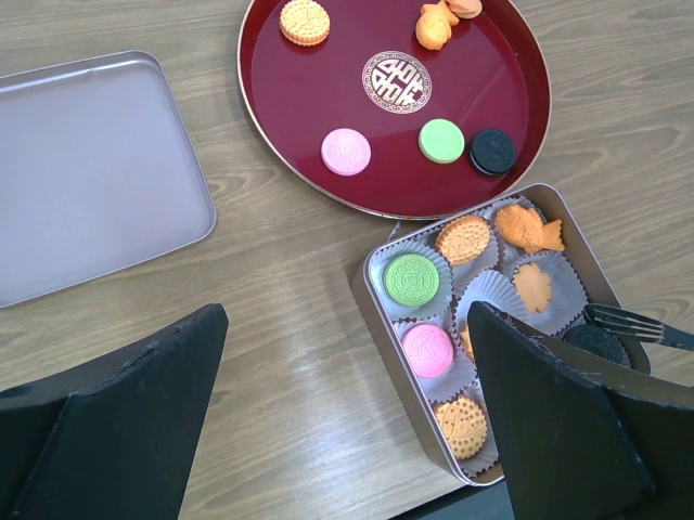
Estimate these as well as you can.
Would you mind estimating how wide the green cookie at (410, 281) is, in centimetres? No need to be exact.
about 4 centimeters
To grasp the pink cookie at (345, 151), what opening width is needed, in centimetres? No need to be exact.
about 4 centimeters
